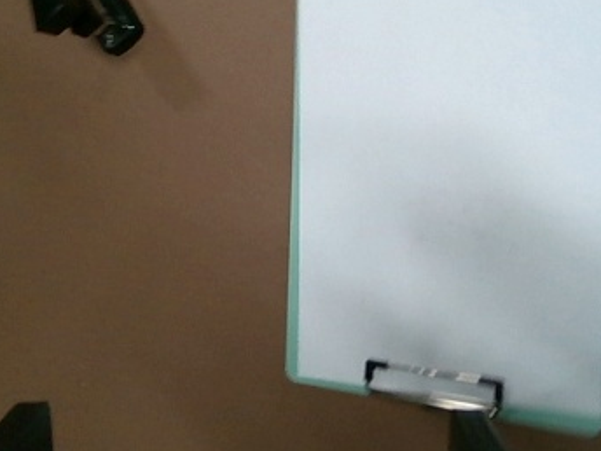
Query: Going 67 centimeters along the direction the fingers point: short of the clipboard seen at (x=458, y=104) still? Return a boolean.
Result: False
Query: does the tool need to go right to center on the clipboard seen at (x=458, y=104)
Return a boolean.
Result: True
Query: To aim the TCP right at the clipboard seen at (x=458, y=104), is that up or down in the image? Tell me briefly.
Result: Up.
